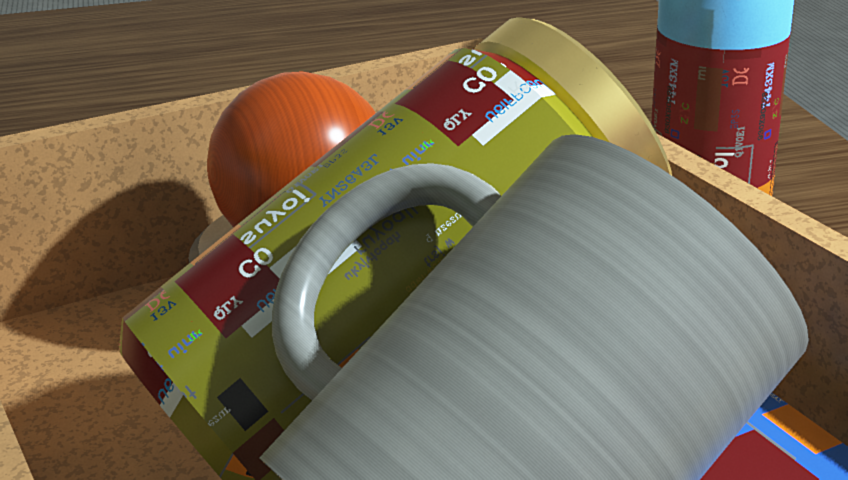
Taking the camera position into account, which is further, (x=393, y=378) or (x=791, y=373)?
(x=791, y=373)

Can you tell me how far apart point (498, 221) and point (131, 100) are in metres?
0.497

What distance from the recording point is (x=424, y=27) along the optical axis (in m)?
0.820

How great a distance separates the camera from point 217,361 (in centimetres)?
30.0

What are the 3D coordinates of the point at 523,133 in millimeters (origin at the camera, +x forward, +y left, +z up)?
(317, -25, 27)

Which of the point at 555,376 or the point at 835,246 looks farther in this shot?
the point at 835,246

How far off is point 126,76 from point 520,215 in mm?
541

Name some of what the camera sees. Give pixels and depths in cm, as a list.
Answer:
- mug (540,331): 24.1 cm

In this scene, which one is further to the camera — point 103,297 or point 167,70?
point 167,70

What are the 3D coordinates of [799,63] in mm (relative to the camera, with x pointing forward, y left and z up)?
(2976, -878, 413)

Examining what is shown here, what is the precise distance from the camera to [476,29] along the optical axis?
0.814m

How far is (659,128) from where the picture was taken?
0.522 meters

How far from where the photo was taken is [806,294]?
1.318 feet

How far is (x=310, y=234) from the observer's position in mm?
301

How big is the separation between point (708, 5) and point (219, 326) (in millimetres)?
263

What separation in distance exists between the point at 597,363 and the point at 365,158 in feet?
0.347

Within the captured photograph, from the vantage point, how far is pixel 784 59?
50.3 centimetres

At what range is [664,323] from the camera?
242 mm
